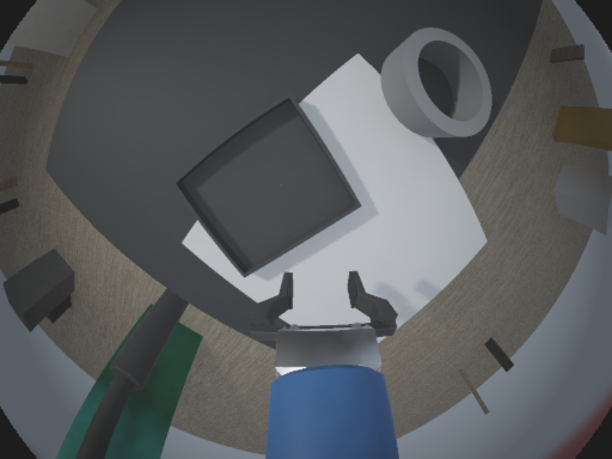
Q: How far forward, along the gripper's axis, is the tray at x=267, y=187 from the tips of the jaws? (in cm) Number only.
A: 7.0
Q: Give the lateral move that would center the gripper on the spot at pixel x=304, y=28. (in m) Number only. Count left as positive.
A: 0.012
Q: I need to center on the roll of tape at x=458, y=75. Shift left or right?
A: right
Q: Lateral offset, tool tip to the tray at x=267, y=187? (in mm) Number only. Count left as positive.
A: 46
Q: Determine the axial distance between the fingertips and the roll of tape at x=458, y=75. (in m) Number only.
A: 0.089
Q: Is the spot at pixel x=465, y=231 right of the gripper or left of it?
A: right
